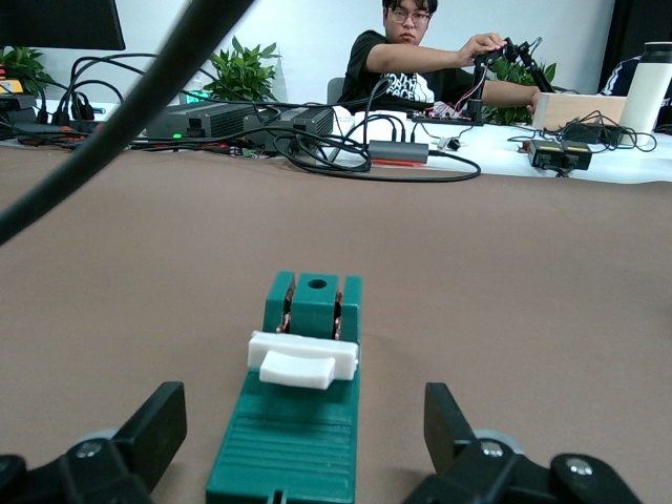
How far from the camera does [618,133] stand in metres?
0.920

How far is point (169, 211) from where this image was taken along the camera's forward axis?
405 millimetres

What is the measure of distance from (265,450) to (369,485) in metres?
0.047

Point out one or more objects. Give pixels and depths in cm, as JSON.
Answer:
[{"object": "switch", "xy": [299, 421], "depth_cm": 13.8}]

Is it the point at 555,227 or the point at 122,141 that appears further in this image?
the point at 555,227

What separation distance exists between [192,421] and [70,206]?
334 millimetres

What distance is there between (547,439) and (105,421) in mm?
189

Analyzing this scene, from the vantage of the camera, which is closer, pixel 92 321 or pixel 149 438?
pixel 149 438

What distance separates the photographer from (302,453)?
128mm

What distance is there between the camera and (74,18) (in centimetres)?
71.4

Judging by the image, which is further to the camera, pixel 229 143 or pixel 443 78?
pixel 443 78

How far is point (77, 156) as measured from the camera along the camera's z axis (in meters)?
0.096

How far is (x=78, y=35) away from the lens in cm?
72.6

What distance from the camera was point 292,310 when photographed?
0.174 metres

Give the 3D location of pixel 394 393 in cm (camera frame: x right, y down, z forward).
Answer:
(2.6, 6.5, 19.3)

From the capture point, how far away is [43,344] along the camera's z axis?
0.215 meters

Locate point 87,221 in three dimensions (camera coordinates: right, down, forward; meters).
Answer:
(-0.232, -0.033, 0.374)

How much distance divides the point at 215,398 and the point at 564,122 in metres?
1.209
